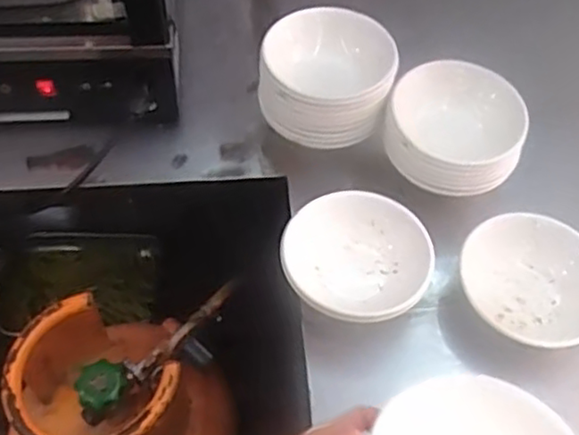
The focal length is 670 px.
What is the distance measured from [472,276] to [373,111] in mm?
207

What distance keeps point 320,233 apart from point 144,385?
33.8 centimetres

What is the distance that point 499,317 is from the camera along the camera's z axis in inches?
26.73

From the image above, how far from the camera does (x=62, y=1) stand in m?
0.769

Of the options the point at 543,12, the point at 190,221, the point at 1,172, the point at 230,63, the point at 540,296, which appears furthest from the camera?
the point at 190,221

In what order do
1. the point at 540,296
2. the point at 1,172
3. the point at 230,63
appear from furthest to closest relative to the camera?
the point at 230,63, the point at 1,172, the point at 540,296

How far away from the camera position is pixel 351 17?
2.480 ft

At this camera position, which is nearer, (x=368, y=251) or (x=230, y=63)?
(x=368, y=251)

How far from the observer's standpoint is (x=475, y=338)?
26.58 inches

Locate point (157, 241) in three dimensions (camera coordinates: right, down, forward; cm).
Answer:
(-23.1, 4.2, 118.1)

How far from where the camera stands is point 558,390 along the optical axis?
0.641m

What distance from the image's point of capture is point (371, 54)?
28.99 inches

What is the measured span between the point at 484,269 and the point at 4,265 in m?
0.844

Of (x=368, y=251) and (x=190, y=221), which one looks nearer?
(x=368, y=251)

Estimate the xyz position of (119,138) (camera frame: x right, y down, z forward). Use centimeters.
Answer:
(-20.3, -9.4, 80.7)

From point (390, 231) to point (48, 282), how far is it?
0.701m

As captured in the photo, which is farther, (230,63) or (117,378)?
(230,63)

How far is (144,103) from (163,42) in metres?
0.072

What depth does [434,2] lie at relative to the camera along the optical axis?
3.290 feet

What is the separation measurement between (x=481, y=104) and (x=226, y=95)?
316mm

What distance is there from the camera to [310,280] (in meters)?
0.694

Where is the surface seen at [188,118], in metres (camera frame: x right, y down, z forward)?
(-0.123, -0.121, 0.824)

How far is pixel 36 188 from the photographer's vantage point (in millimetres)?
772
